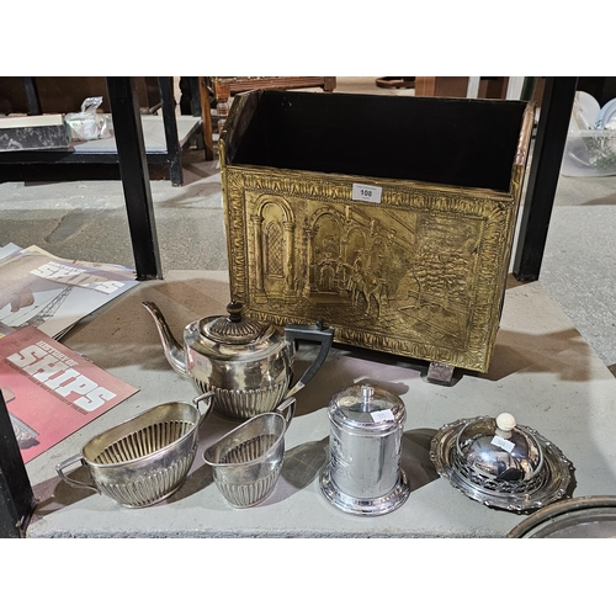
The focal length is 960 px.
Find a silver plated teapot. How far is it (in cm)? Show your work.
Location: (240, 359)
Edges: (164, 346), (317, 371)
Apparent size = sqrt((317 - 164)^2 + (371 - 346)^2) = 155 px
True size: about 20.7 cm
Distance from the camera = focal length * true size / apparent size = 960 * 20.7 / 155 = 128.2 cm
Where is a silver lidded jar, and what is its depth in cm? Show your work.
Location: (365, 451)
Edges: (365, 515), (366, 385)
Apparent size = sqrt((366 - 365)^2 + (515 - 385)^2) = 130 px
True size: about 16.0 cm
Distance from the camera = focal length * true size / apparent size = 960 * 16.0 / 130 = 118.2 cm
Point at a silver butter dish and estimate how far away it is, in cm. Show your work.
Location: (500, 463)
Edges: (433, 441), (568, 484)
Apparent size = sqrt((568 - 433)^2 + (484 - 441)^2) = 142 px
True size: about 17.9 cm
Distance from the camera = focal length * true size / apparent size = 960 * 17.9 / 142 = 121.0 cm
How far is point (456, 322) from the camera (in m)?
1.348
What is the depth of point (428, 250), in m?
1.319
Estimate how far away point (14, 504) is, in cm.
116.5
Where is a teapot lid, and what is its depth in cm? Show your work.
Location: (237, 328)
Edges: (205, 325), (272, 330)
Apparent size = sqrt((272 - 205)^2 + (330 - 325)^2) = 67 px
True size: about 9.1 cm
Distance from the camera = focal length * true size / apparent size = 960 * 9.1 / 67 = 130.4 cm
